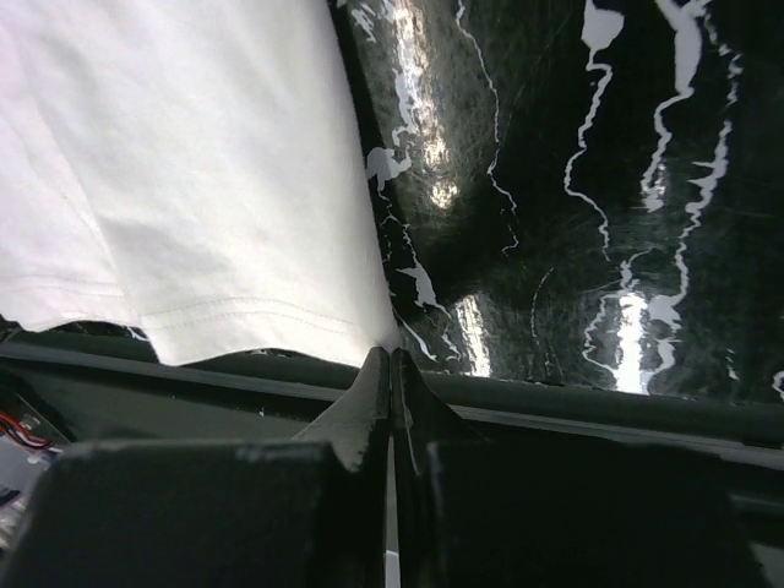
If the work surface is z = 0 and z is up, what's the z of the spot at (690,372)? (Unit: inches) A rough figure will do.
0
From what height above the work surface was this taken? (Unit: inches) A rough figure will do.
4
